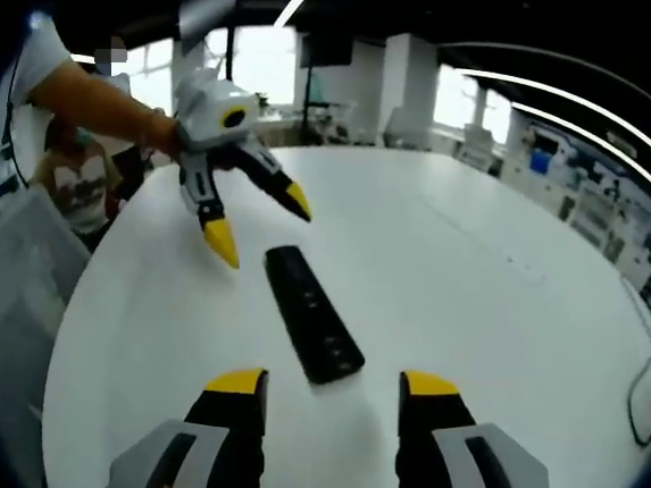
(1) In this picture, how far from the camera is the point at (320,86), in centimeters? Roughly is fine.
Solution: roughly 163 cm
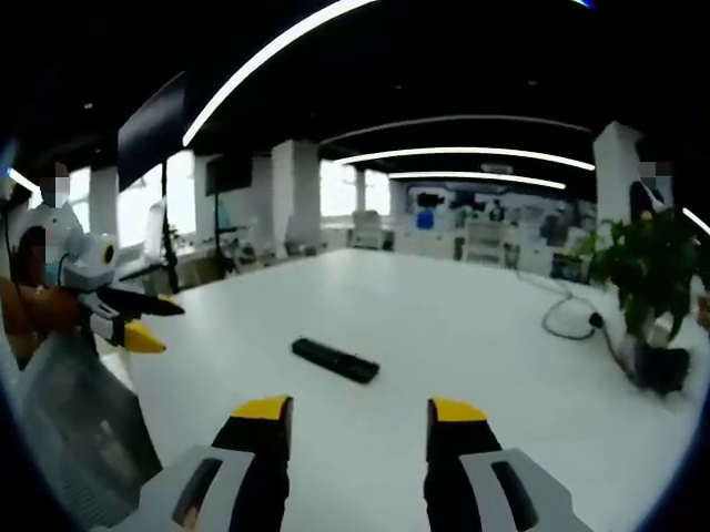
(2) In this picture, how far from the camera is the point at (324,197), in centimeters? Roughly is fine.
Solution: roughly 437 cm
